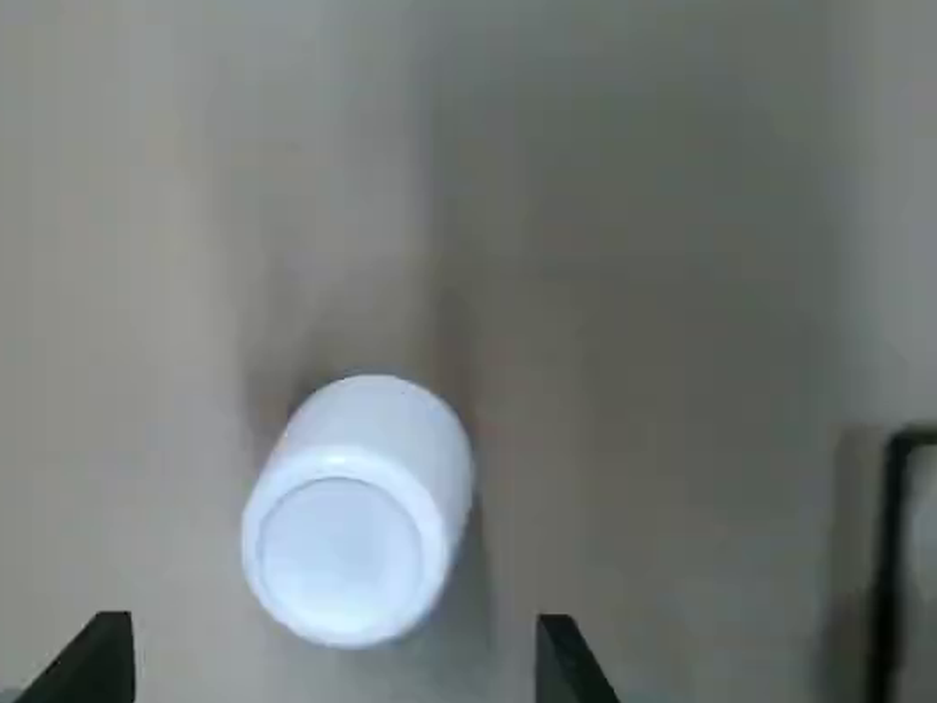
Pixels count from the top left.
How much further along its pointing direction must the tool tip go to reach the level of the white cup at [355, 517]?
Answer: approximately 2.7 centimeters
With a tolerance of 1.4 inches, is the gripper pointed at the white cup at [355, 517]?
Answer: yes
